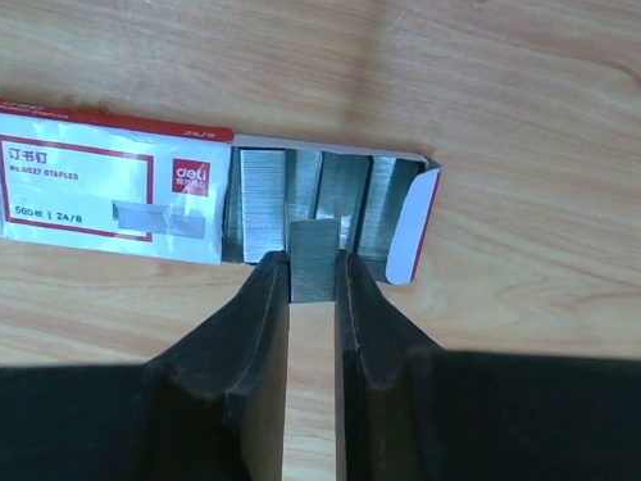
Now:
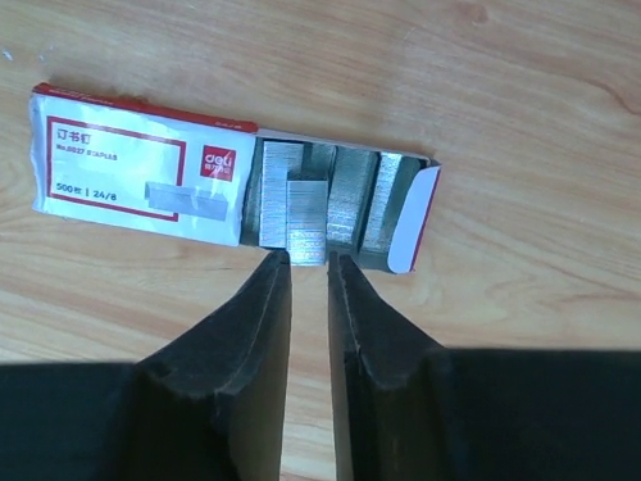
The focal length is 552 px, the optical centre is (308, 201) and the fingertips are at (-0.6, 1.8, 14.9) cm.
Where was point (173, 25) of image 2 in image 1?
[129, 22]
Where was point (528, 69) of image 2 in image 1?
[537, 53]
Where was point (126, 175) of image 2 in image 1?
[90, 194]
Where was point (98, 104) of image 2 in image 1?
[50, 119]
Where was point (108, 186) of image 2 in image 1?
[71, 208]
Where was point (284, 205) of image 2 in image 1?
[268, 218]
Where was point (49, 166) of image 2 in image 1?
[4, 189]
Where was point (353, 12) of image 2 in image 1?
out of view
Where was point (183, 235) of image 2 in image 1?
[160, 255]
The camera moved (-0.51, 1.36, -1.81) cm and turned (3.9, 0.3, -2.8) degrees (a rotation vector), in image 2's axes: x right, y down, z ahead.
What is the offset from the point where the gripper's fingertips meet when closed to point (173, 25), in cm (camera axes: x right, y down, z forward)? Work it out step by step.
In image 1: (129, 22)
Lens distortion: small
With the camera's turn undone = (129, 22) rotated by (-3.9, -0.3, 2.8) degrees = (137, 54)
Shift in x = 137 - 173 = -36 px
Pixels from centre = 137 - 308 = -171 px
Depth = (focal length * move right - pixels from centre * move ahead) / shift = (552 * (-0.51) - (-171) * (-1.81)) / (-36) = (-281.52 - 309.51) / (-36) = -591.03 / (-36) = 16.4 cm
Right of the camera = (x - centre x) * depth / focal length = (173 - 308) * 16.4 / 552 = -4.0 cm
Down from the camera = (y - centre y) * depth / focal length = (25 - 201) * 16.4 / 552 = -5.2 cm
From the fingertips = (right, down, depth) - fingertips = (-4.0, -5.2, 16.4) - (-0.6, 1.8, 14.9) = (-3.4, -7.0, 1.5) cm
Is that point where the fingertips would close? no
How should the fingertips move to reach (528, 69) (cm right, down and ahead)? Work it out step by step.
In image 1: (537, 53)
Lens distortion: small
With the camera's turn undone = (537, 53) rotated by (-3.9, -0.3, 2.8) degrees = (536, 104)
Shift in y = 104 - 69 = 35 px
Pixels from centre = 104 - 201 = -97 px
Depth = (focal length * move down - pixels from centre * move ahead) / shift = (552 * 1.36 - (-97) * (-1.81)) / 35 = (750.72 - 175.57) / 35 = 575.15 / 35 = 16.4 cm
Right of the camera = (x - centre x) * depth / focal length = (528 - 308) * 16.4 / 552 = 6.5 cm
Down from the camera = (y - centre y) * depth / focal length = (69 - 201) * 16.4 / 552 = -3.9 cm
From the fingertips = (right, down, depth) - fingertips = (6.5, -3.9, 16.4) - (-0.6, 1.8, 14.9) = (7.1, -5.7, 1.5) cm
Is that point where the fingertips would close? no
